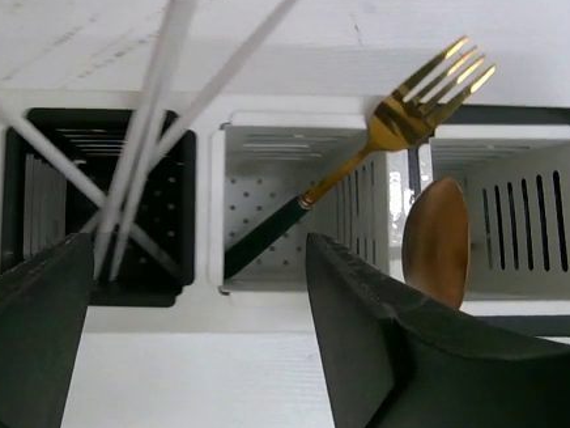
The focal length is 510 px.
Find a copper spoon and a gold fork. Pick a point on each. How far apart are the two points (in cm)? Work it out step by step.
Copper spoon: pixel (437, 232), depth ≈ 15.9 cm
Gold fork: pixel (408, 115), depth ≈ 22.1 cm
Offset across the image ≈ 4.7 cm
Depth offset = 22.1 − 15.9 = 6.2 cm
Total distance = √(offset across the image² + depth offset²) = √(4.7² + 6.2²) = 7.8 cm
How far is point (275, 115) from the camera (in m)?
0.231
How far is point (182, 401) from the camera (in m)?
0.337
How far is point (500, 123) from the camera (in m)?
0.236
